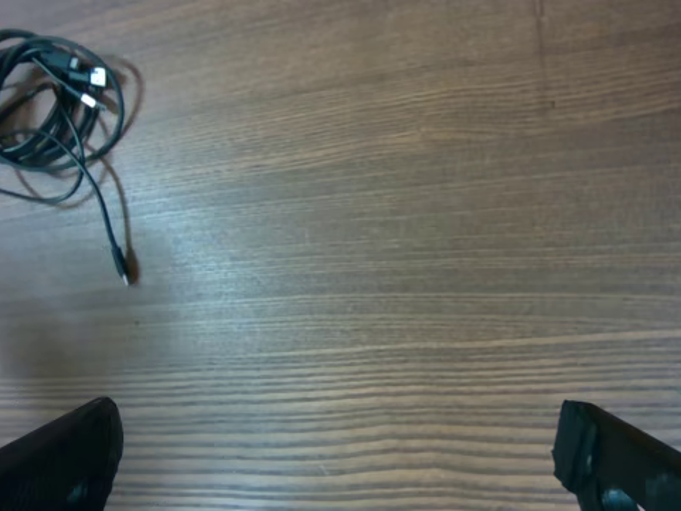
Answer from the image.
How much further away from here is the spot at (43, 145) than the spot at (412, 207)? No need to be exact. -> 6 cm more distance.
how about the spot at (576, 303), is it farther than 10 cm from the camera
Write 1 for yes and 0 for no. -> 1
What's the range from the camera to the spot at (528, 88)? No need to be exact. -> 27 cm or so.
